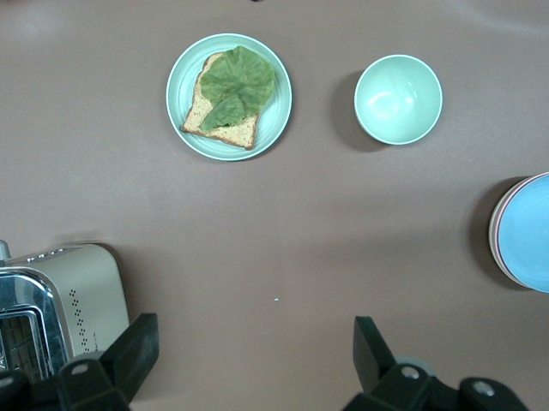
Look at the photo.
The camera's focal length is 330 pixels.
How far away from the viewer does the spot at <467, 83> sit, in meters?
About 0.556 m from the camera.
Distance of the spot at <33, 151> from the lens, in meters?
Approximately 0.551 m.
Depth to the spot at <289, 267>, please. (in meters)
Roughly 0.571 m.
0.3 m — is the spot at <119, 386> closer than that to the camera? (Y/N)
Y.
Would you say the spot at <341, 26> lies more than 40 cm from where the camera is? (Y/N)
Y.
